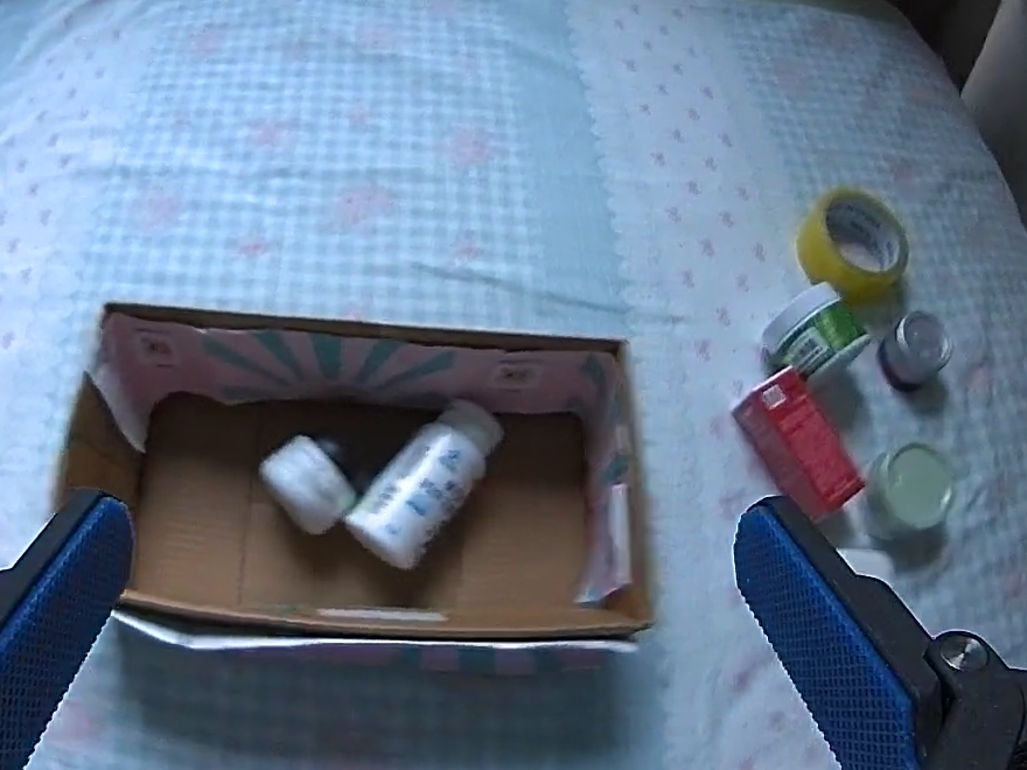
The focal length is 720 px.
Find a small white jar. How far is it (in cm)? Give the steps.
Location: (306, 480)
Opposite edges: (281, 446), (337, 522)
Apparent size = sqrt((337 - 281)^2 + (522 - 446)^2) = 94 px
True size: about 5.4 cm
Distance from the camera = focal length * true size / apparent size = 720 * 5.4 / 94 = 41.4 cm
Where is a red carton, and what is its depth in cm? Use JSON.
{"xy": [800, 441], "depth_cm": 42.1}
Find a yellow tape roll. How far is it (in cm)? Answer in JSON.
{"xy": [852, 240], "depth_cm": 54.6}
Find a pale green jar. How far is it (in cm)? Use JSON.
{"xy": [913, 488], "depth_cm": 40.1}
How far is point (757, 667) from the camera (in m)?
0.38
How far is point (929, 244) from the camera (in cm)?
54.5
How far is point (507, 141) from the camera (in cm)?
58.6
